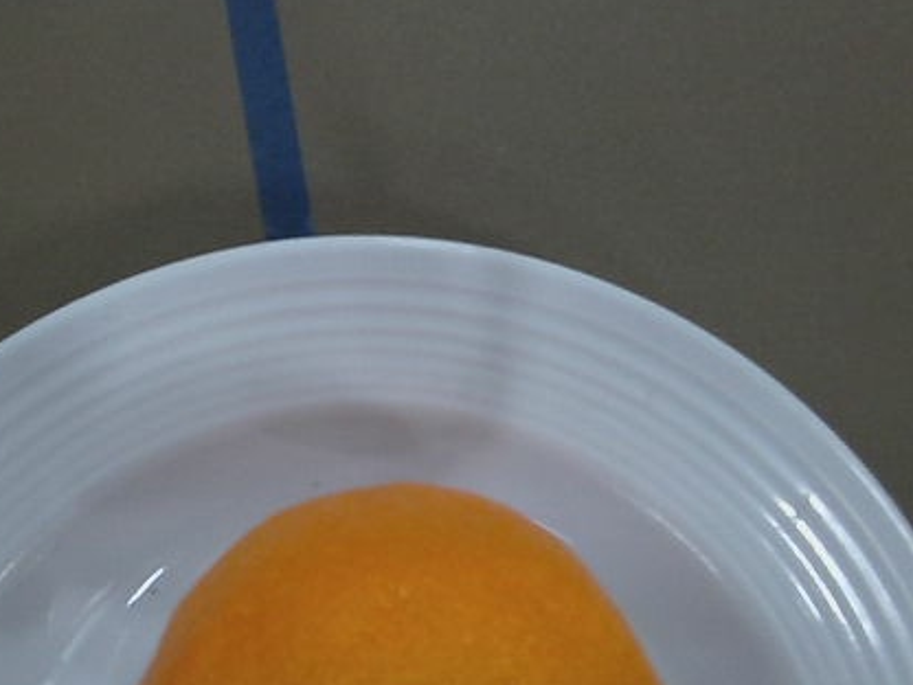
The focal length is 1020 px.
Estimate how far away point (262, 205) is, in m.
0.206
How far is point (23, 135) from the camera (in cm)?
20.5
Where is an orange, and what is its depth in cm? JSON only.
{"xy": [393, 642], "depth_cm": 14.0}
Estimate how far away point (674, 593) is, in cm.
18.2
